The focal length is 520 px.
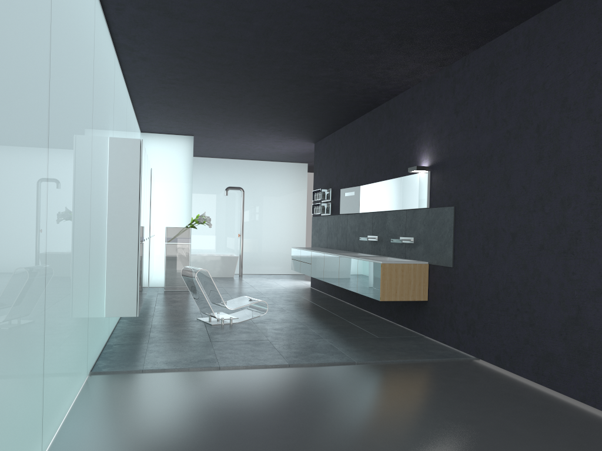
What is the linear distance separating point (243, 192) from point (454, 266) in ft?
34.2

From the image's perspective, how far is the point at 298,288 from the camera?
13505mm

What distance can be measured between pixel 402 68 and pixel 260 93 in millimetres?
2608

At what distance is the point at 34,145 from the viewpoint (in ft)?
9.69

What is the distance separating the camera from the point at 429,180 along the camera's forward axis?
24.7 ft

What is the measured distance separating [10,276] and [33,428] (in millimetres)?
1090

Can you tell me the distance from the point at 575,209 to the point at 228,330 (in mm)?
4836

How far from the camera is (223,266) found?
15.8m

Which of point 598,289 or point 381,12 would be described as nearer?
point 598,289

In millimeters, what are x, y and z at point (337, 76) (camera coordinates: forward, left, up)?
(7726, -545, 2378)

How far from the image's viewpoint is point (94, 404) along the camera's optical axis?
4.38 m

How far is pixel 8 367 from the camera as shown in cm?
257

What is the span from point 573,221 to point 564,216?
13 centimetres

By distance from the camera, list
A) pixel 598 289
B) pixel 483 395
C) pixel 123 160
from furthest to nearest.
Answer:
pixel 123 160 > pixel 483 395 > pixel 598 289

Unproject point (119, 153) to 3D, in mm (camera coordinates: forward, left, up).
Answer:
(6411, 2238, 1026)

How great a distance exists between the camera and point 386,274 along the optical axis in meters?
7.33

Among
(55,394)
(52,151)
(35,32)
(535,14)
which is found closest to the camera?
(35,32)

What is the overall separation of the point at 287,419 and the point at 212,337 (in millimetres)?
3149

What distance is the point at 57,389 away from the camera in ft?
12.3

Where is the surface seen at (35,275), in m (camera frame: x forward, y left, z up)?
(3.05, 1.55, -0.23)

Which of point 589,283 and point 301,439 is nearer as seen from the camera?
point 301,439

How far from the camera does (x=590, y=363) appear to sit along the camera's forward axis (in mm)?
4600

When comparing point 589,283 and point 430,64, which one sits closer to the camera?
point 589,283
